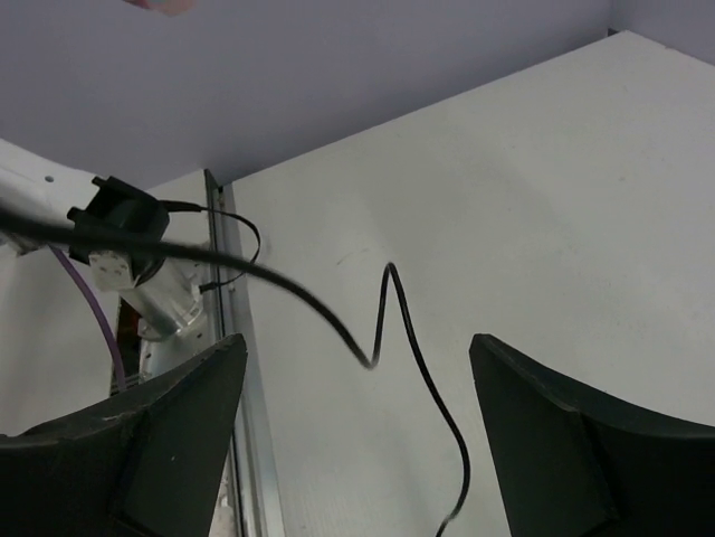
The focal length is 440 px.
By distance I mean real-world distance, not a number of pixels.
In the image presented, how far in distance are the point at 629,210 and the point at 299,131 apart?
484mm

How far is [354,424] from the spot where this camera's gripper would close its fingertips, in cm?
25.8

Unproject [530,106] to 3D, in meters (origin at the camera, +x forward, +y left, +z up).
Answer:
(0.634, -0.243, 0.239)

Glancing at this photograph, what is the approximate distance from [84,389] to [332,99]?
1.705 feet

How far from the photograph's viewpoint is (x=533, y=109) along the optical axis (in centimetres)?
62.7

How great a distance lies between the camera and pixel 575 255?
0.444 m

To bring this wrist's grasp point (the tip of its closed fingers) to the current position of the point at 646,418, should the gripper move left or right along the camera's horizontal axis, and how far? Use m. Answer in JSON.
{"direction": "right", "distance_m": 0.050}

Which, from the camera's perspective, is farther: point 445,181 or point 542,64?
point 542,64

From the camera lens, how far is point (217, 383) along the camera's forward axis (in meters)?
0.115

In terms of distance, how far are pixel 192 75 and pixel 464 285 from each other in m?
0.476

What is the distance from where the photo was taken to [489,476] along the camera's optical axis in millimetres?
330

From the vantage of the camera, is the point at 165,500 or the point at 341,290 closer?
the point at 165,500

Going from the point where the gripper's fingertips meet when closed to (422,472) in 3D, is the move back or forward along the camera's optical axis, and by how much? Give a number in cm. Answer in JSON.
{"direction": "forward", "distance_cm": 19.4}

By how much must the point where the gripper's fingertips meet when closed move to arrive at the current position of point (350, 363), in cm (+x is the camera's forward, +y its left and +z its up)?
(27.6, 1.0, -6.5)

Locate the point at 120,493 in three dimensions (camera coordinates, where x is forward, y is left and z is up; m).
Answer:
(0.069, 0.039, -0.035)

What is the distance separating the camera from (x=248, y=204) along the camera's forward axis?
2.105 feet

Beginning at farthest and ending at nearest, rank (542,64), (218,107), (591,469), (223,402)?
(542,64) > (218,107) > (223,402) > (591,469)

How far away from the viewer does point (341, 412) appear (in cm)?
39.3

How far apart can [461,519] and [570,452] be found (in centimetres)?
28.3

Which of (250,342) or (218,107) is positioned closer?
(250,342)

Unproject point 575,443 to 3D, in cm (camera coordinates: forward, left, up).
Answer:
(7.4, -3.6, -2.9)

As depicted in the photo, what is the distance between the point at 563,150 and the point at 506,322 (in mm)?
275

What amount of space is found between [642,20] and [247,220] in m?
0.683

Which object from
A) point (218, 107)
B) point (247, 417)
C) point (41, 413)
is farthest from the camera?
point (218, 107)

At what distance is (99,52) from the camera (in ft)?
1.851

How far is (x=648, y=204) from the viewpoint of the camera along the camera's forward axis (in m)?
0.466

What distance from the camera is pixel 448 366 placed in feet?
1.303
